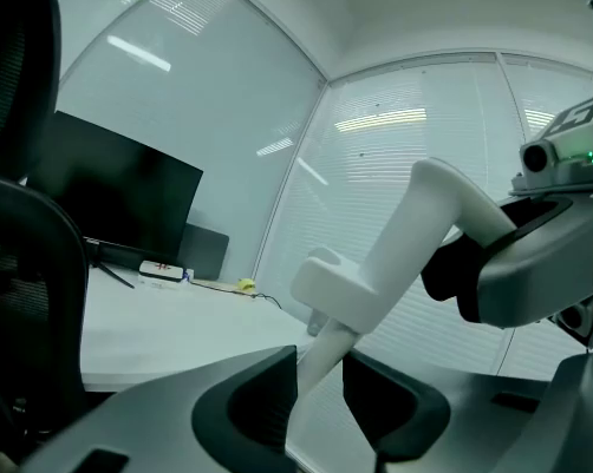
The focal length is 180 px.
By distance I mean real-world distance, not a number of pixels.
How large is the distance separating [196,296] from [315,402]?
0.673 m

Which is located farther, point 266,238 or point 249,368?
point 266,238

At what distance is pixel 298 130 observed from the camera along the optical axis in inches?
44.90

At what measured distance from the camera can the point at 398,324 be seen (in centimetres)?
48.7

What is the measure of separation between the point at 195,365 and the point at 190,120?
94.4cm

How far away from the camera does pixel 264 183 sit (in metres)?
1.047

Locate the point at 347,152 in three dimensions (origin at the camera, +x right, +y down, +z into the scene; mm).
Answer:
(252, -440, 865)

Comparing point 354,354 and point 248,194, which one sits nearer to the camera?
point 354,354

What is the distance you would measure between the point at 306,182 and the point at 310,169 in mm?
88

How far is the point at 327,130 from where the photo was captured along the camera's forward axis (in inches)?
40.58

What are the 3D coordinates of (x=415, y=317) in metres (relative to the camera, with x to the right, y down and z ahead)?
(0.381, 0.260, 0.458)

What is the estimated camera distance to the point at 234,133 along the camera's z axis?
34.55 inches

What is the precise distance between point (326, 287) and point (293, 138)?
49.25 inches

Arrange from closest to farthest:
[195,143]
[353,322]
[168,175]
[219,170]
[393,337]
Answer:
[353,322] < [393,337] < [168,175] < [195,143] < [219,170]

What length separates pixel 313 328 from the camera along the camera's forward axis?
0.574 m

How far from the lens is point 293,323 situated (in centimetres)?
65.4

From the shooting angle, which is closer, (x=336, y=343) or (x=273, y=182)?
(x=336, y=343)

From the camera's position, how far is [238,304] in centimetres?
69.0

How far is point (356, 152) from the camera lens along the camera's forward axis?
2.708ft

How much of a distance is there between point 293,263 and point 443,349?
0.739 metres

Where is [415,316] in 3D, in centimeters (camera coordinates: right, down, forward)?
(38.1, 25.6, 45.9)

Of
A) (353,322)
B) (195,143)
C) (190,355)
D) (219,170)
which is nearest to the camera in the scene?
(353,322)

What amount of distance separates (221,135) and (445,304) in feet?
3.879
